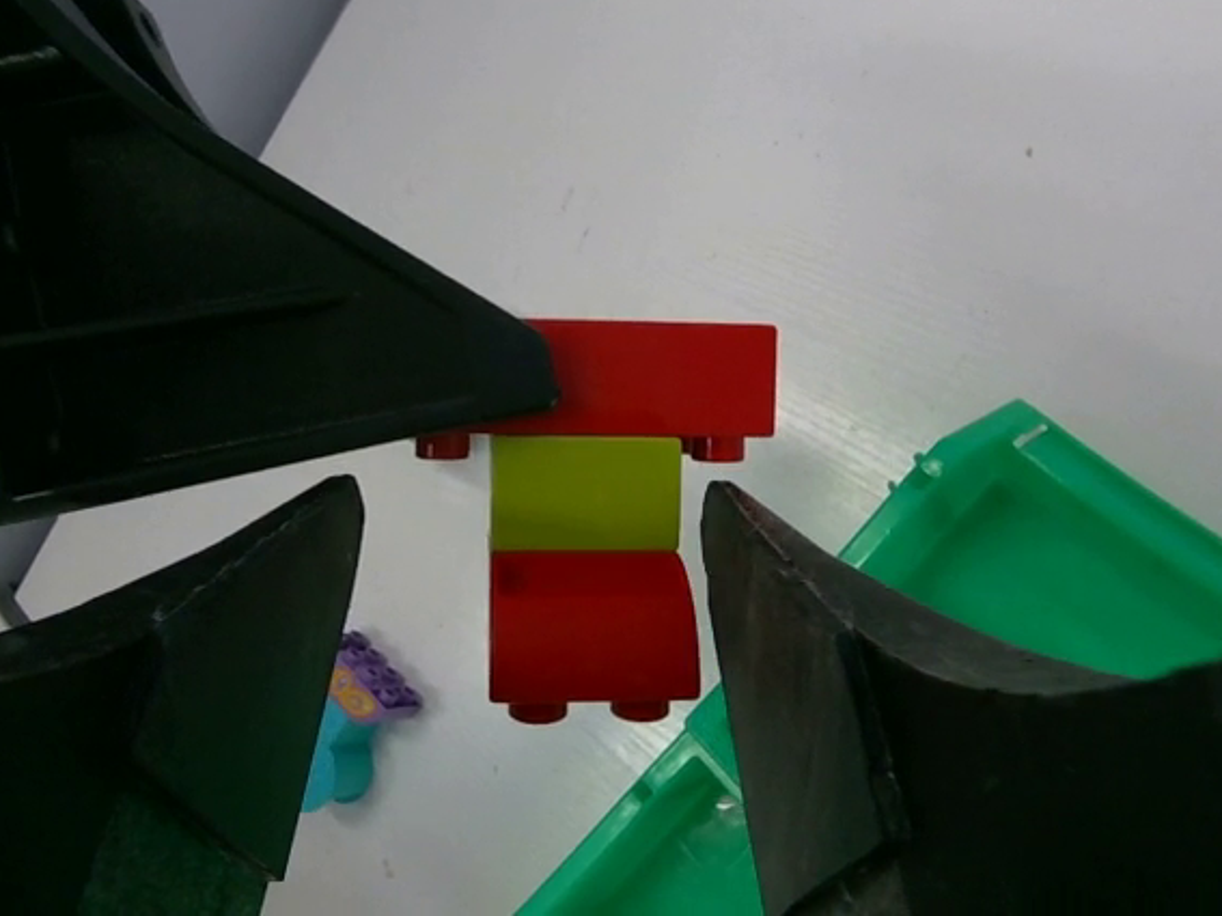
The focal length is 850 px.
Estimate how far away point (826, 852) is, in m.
0.079
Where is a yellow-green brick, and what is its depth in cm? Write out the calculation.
Position in the image: (567, 494)
Opposite edges: (492, 493), (679, 493)
Size in the image = 679 − 492 = 187 px
Real size ≈ 3.1 cm
Distance = focal length × real size / size in the image = 850 × 3.1 / 187 = 14.1 cm
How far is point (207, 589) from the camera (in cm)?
9.3
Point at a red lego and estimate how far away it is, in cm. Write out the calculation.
Position in the image: (587, 626)
Opposite edges: (492, 637), (695, 637)
Size in the image = 695 − 492 = 203 px
Real size ≈ 3.1 cm
Distance = focal length × real size / size in the image = 850 × 3.1 / 203 = 13.0 cm
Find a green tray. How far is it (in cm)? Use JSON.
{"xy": [1011, 529], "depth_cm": 34.6}
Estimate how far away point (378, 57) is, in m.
0.608
